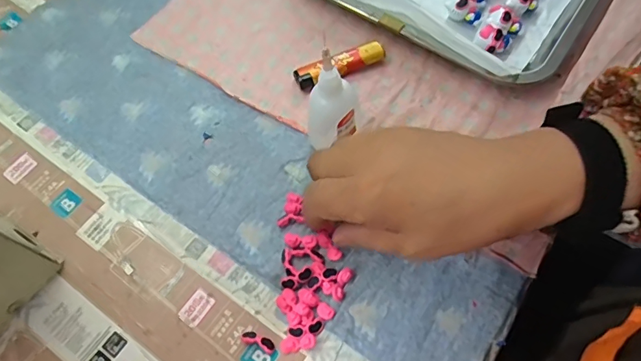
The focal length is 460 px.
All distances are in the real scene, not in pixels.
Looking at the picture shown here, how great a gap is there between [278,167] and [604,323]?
11.93 inches

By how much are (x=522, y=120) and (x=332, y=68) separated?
17.9 cm

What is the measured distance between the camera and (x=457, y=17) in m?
0.41

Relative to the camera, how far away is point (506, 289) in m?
0.32

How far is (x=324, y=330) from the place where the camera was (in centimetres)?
30.7

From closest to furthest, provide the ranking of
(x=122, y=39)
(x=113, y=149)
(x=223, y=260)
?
(x=223, y=260) → (x=113, y=149) → (x=122, y=39)

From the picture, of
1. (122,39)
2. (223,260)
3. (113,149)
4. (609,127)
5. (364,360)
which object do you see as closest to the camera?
(609,127)

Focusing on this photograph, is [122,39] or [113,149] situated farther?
[122,39]

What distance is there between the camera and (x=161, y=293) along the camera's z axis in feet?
1.05

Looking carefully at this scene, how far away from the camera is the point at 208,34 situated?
1.383ft

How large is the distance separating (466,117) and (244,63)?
0.20m

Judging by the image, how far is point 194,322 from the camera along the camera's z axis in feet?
1.02

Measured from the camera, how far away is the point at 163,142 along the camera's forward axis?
372 millimetres

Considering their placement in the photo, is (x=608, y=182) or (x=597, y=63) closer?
(x=608, y=182)

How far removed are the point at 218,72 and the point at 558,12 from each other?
31.1cm

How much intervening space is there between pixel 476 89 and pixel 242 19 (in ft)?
0.73

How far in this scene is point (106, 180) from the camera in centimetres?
35.9

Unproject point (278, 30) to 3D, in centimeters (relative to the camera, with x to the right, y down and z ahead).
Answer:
(-3.9, -13.9, 42.4)

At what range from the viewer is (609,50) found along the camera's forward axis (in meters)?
0.41

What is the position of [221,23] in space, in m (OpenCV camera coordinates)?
(-0.093, -0.147, 0.427)

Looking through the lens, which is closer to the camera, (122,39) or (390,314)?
(390,314)

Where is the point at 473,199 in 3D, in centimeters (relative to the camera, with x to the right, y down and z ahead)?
(8.0, 1.0, 23.7)

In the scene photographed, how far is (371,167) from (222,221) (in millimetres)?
141
